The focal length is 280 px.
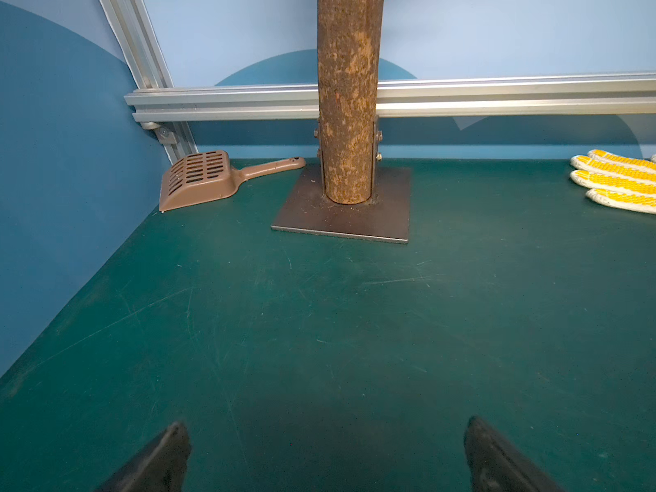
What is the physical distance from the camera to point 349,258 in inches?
10.44

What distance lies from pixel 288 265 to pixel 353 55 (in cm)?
17.4

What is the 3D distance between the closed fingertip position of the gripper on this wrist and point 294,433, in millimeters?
92

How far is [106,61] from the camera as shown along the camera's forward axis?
33.2cm

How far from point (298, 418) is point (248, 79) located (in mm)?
396

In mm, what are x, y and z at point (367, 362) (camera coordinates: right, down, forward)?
(28, 77, 192)

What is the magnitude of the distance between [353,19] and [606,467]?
30.8cm

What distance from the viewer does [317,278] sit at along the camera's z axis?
0.252m

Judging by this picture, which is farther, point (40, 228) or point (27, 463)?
point (40, 228)

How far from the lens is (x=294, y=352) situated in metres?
0.203

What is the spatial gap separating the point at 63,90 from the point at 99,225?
5.27 inches

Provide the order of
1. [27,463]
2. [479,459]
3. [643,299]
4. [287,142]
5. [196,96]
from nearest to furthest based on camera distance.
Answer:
[479,459]
[27,463]
[643,299]
[196,96]
[287,142]

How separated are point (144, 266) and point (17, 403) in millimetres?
125

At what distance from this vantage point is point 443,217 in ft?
0.984

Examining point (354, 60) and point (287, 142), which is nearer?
point (354, 60)

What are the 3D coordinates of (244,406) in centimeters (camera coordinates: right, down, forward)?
(-5.5, 9.9, 17.9)

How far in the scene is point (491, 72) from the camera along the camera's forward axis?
0.354 metres

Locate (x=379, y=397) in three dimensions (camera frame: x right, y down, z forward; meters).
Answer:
(0.033, 0.092, 0.175)

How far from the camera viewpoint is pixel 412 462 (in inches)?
5.91

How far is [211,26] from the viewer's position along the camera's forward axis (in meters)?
0.357

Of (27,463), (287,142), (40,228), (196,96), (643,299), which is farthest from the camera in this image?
(287,142)

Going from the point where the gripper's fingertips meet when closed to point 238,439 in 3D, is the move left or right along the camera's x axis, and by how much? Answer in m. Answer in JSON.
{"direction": "left", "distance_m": 0.055}

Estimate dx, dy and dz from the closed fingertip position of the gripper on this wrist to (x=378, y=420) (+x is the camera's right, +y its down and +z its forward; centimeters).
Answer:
(3.1, 4.7, 7.3)

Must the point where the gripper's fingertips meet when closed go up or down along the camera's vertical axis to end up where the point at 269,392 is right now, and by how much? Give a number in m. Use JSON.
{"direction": "down", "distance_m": 0.040}

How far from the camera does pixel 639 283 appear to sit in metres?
0.228

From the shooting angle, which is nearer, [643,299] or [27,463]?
[27,463]

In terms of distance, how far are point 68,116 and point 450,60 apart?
44.0 centimetres
